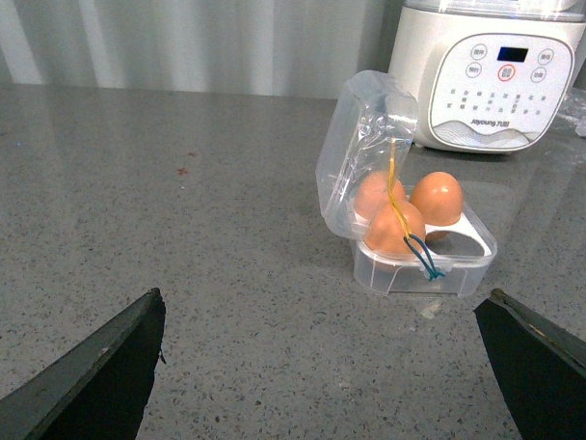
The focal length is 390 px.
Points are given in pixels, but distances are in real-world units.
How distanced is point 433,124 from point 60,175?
1.427ft

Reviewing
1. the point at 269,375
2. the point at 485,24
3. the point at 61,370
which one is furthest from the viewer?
the point at 485,24

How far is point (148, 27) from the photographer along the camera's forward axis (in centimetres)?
67.2

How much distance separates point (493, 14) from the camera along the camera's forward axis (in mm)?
434

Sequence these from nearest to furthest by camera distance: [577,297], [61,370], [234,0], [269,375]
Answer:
[61,370] < [269,375] < [577,297] < [234,0]

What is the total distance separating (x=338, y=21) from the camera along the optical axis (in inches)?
26.20

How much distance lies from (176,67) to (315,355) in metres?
0.644

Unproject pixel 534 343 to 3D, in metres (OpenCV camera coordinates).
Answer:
(0.051, 0.026, 0.082)

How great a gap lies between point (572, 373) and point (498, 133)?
0.465 m

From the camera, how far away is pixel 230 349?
9.00 inches

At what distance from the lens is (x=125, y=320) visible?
0.273 feet

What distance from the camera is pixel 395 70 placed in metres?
0.525

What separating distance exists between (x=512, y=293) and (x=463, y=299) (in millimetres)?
42

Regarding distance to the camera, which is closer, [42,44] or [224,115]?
[224,115]

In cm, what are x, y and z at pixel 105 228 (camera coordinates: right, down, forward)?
(-16.3, 0.7, 33.0)

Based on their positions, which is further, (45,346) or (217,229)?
(217,229)

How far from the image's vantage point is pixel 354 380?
0.215 m

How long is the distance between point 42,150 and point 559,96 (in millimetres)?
620

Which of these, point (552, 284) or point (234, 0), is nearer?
point (552, 284)

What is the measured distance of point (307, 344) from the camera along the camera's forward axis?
0.234 meters

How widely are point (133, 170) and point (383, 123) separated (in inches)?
12.12

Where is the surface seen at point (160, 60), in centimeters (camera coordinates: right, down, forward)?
(-24.4, -29.3, 70.1)

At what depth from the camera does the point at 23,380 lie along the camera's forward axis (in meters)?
0.205
